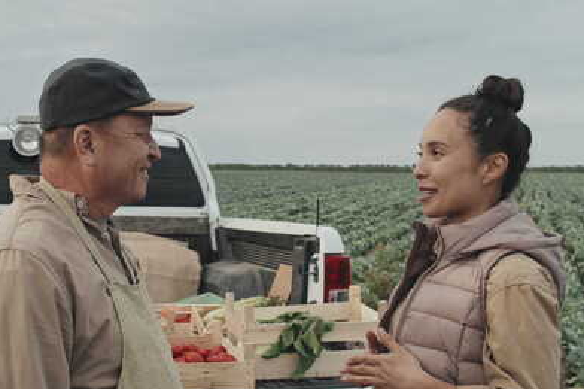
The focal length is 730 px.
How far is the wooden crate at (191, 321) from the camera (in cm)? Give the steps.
Edges: (156, 306), (218, 307)
Actual size: about 36.2 cm
Size in pixels = sqrt((218 - 156)^2 + (307 - 306)^2) = 62 px
Depth = focal length * actual size / size in pixels = 730 * 36.2 / 62 = 426.2 cm
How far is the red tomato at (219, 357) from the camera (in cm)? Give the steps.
Edges: (206, 358), (235, 358)
Actual size: about 15.3 cm
Size in pixels = 235 - 206 = 29 px
Depth = focal length * actual size / size in pixels = 730 * 15.3 / 29 = 385.1 cm
